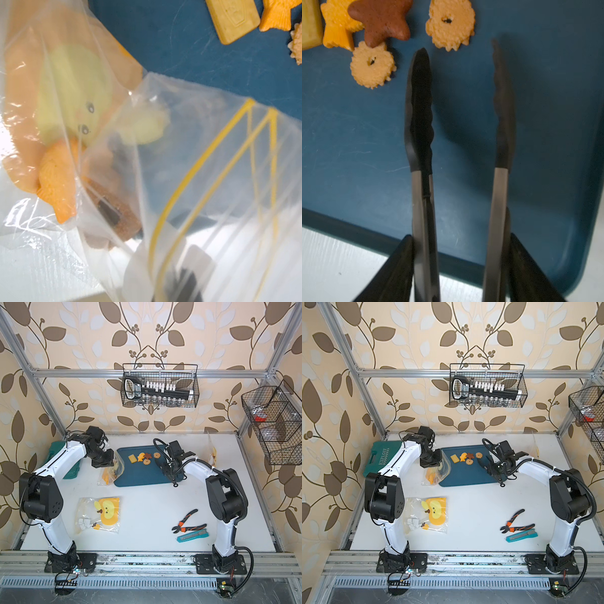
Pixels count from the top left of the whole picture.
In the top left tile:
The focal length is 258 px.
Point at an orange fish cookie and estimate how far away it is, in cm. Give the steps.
Position in the image: (55, 180)
Endpoints: (54, 212), (63, 138)
Span in the image = √((63 - 54)² + (212 - 138)²) = 75 px
Real span ≈ 5.1 cm
Depth = focal length · real span / span in the image = 258 · 5.1 / 75 = 17.5 cm
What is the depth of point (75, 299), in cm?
21.9
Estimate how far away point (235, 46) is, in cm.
21.1
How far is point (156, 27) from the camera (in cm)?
18.8
